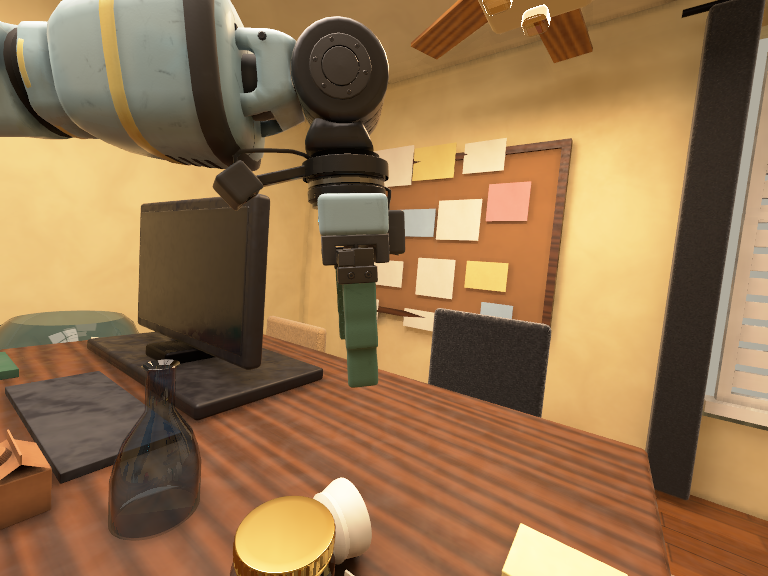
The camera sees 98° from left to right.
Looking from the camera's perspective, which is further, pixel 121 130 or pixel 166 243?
pixel 166 243

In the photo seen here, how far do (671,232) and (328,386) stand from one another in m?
2.058

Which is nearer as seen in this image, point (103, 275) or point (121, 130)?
point (121, 130)

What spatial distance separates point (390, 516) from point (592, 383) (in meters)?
2.049

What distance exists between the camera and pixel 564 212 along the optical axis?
7.073 ft

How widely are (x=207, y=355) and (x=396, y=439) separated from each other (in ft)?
2.223

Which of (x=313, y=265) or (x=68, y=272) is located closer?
(x=68, y=272)

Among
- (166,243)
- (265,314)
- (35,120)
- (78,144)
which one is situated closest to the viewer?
(35,120)

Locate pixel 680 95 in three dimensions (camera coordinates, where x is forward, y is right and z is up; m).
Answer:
(1.828, 1.631, 1.059)

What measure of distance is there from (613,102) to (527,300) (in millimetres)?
1293

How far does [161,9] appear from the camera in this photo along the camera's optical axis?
19.7cm

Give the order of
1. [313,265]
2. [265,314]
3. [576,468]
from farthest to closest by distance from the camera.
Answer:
[313,265]
[265,314]
[576,468]

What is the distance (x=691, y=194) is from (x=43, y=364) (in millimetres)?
2735

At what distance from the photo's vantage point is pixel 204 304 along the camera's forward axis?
0.968 m

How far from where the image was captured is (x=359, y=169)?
24.1cm

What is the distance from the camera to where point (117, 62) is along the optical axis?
0.658 ft

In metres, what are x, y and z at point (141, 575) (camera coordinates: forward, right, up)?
(0.391, -0.285, -0.338)

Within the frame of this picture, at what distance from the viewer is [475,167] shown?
2420mm

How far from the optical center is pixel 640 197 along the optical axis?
6.341 ft

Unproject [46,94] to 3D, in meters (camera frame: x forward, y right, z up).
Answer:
(0.217, -0.220, 0.126)

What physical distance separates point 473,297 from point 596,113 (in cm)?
138.0

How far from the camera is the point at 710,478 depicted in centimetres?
178.1

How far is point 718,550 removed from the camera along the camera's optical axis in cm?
145.0
